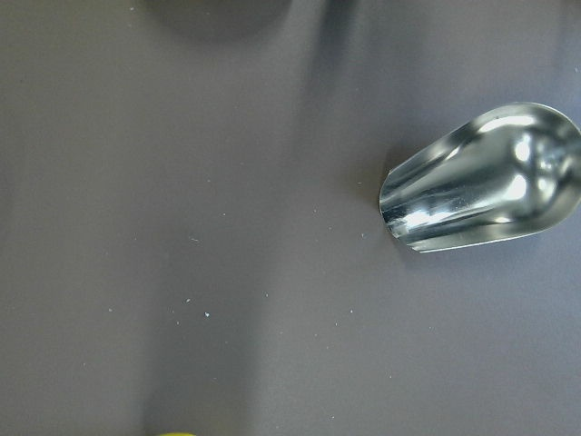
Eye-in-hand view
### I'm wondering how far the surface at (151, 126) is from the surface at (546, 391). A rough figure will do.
15 in.

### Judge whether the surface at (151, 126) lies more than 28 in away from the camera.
No.

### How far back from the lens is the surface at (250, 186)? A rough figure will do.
14 in.

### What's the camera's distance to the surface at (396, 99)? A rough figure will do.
14 in.

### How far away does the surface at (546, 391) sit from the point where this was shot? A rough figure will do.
13 in.

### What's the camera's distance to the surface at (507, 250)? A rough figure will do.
14 in.

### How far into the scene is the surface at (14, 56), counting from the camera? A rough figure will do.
14 in.

